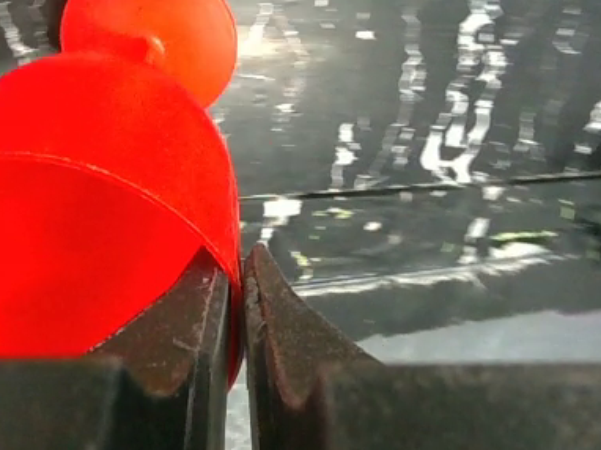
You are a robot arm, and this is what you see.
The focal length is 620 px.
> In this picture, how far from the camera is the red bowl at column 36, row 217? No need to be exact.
~6 inches
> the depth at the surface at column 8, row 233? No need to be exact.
~6 inches
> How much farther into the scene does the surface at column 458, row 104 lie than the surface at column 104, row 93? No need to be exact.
~11 inches
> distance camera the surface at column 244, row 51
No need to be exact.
~12 inches
